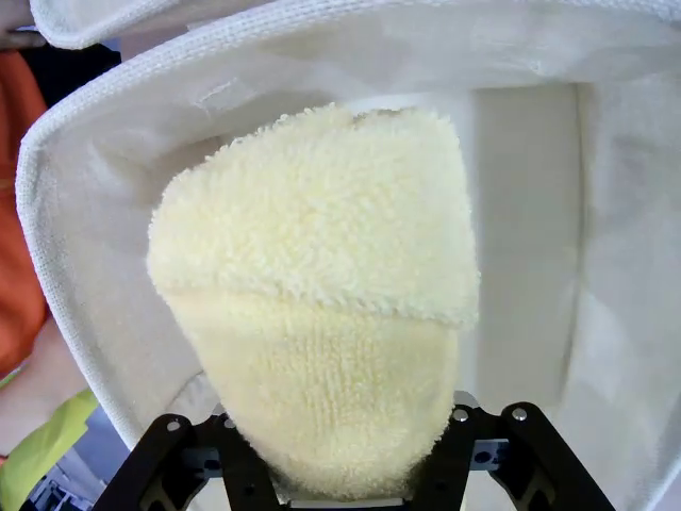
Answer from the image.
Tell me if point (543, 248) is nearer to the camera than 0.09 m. no
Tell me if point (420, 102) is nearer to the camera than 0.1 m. no
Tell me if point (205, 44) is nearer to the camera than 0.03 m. no
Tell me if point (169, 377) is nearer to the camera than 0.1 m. no
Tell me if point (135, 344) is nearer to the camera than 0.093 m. no
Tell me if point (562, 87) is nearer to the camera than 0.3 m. yes
